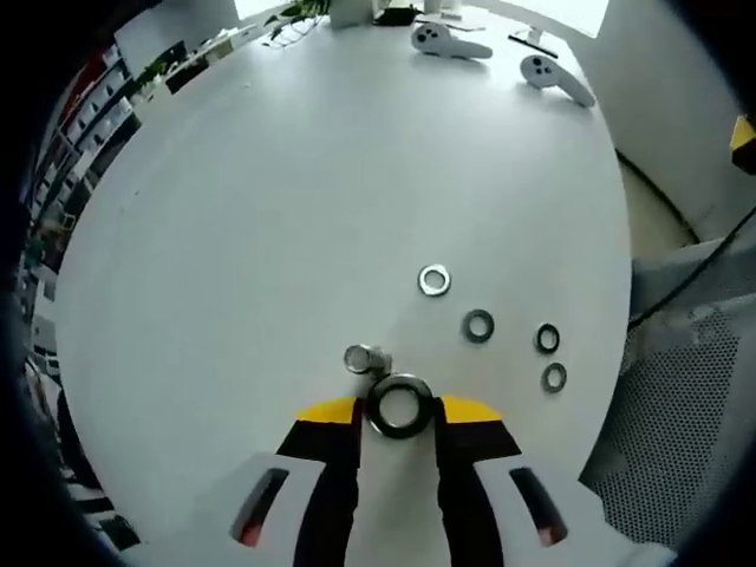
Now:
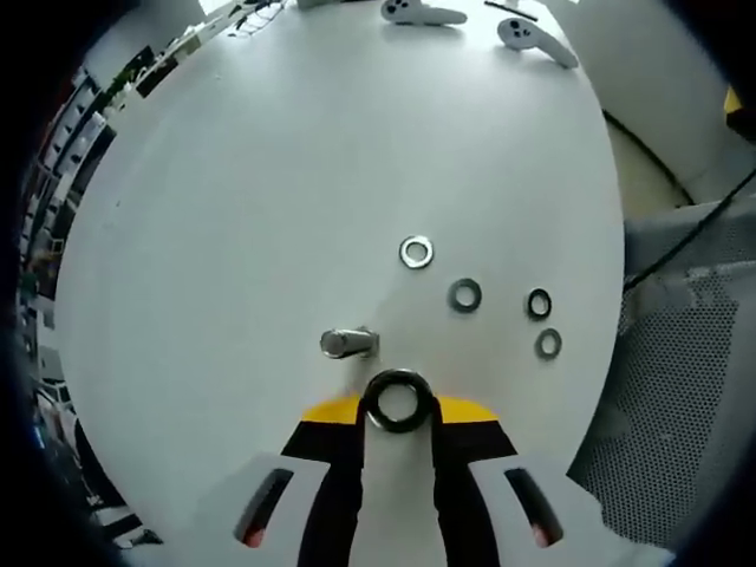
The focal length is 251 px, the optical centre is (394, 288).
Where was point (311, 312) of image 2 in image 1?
[324, 329]
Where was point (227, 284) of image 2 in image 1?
[240, 290]
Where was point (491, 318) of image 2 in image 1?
[502, 349]
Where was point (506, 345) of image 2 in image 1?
[513, 376]
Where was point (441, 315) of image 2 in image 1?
[453, 343]
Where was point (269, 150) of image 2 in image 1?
[295, 164]
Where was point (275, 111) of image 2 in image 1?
[304, 126]
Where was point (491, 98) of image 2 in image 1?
[513, 135]
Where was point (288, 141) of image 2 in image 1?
[315, 157]
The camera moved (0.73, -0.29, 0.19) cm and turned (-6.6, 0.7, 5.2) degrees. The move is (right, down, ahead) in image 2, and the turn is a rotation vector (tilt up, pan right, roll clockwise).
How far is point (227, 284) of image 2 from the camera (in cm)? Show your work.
Match in image 1: (240, 290)
Lens distortion: too large to triangulate
Depth ≈ 14.3 cm
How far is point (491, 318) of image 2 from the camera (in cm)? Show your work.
Match in image 1: (502, 349)
Lens distortion: too large to triangulate
Depth ≈ 13.3 cm
